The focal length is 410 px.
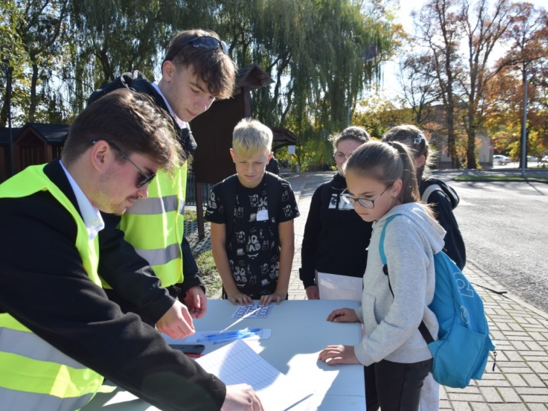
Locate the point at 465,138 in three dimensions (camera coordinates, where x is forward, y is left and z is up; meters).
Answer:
(30.88, -14.36, 5.01)

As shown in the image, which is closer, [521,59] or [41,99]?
[41,99]

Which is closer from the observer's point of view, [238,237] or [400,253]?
[400,253]

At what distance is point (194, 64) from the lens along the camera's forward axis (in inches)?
71.3

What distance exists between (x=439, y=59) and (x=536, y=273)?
27.3 metres

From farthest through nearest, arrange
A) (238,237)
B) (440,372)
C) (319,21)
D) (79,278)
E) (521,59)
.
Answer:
(521,59) > (319,21) > (238,237) > (440,372) > (79,278)

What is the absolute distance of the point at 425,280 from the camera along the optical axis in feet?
5.01

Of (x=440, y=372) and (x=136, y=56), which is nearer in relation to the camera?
(x=440, y=372)

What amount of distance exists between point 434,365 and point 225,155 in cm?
560

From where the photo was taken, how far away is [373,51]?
18.4m

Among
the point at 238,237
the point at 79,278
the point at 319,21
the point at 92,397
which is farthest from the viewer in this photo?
the point at 319,21

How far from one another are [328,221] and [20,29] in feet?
46.8

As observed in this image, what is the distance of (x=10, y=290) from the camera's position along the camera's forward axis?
2.77 ft

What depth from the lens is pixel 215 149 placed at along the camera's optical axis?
273 inches

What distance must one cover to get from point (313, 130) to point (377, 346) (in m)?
16.7

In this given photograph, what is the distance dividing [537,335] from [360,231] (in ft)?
7.82

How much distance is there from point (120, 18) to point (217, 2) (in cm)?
306

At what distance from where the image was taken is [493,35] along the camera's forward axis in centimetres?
2897

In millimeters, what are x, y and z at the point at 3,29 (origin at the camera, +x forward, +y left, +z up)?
(7099, 4586, 2981)

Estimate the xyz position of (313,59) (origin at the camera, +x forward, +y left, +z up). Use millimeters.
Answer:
(16185, -1527, 5709)

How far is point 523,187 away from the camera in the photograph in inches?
717

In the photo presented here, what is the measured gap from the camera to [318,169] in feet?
121

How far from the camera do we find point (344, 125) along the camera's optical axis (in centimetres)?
1743
